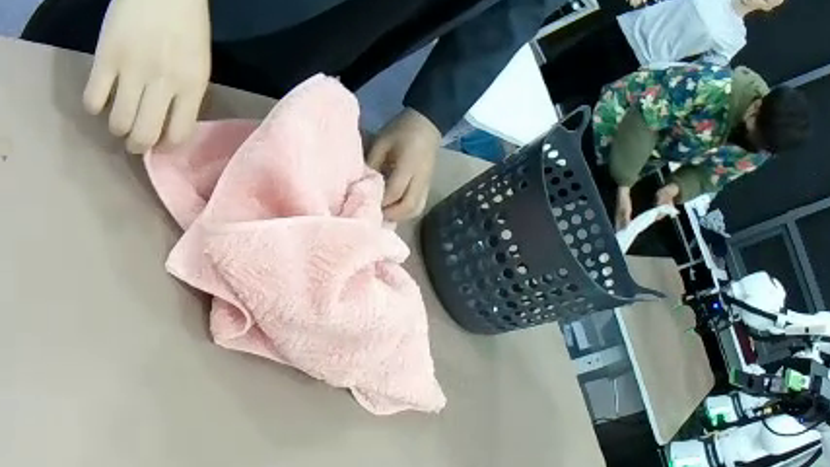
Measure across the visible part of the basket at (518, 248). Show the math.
Physical span ≈ 20.2 cm
Edge pixels: (497, 167), (559, 320)
Span in pixels = √((559 - 497)² + (320 - 167)²) = 165 px
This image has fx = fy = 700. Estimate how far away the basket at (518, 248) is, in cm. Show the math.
Depth = focal length × physical span / span in pixels = 700 × 20.2 / 165 = 85.7 cm
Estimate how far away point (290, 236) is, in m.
0.53
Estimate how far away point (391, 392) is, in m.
0.66
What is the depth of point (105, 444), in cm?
42.6
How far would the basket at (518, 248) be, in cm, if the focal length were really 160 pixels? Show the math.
Depth = focal length × physical span / span in pixels = 160 × 20.2 / 165 = 19.6 cm
